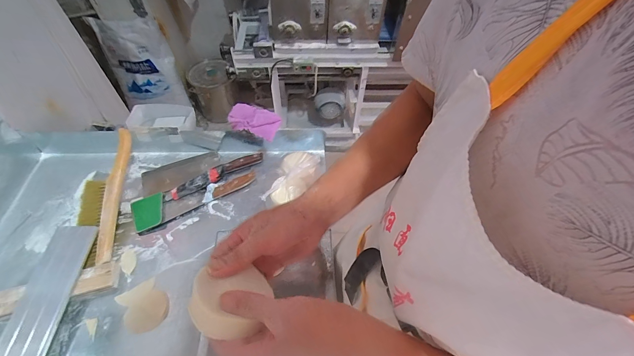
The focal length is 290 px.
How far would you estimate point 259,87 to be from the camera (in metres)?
2.32

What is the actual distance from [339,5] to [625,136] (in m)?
1.42

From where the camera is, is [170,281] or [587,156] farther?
[170,281]

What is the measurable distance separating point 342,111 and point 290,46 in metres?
0.71

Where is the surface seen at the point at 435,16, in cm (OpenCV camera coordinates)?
(12.0, -16.5, 29.6)

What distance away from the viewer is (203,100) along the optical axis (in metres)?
2.02

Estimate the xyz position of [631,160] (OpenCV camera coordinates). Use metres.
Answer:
(0.141, -0.008, 0.130)

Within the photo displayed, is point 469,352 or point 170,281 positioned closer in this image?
point 469,352

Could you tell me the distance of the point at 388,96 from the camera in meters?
2.19

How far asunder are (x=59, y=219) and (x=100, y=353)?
1.184ft

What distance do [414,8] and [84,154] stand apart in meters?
1.36

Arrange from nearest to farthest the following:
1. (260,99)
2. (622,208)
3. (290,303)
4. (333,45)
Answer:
(622,208), (290,303), (333,45), (260,99)

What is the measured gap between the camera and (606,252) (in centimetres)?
15.2

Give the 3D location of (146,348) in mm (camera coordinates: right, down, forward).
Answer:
(-336, 336, 570)

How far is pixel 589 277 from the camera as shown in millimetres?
163

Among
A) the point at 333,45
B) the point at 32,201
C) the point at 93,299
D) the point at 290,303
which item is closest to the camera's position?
the point at 290,303

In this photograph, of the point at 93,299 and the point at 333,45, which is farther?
the point at 333,45

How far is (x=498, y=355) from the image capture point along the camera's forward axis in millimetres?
210

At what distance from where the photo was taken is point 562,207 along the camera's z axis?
0.16 meters

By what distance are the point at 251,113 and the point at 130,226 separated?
419 millimetres

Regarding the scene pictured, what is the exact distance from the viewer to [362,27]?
1.42 metres

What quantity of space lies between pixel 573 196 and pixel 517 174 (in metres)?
0.03

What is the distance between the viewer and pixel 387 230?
369mm
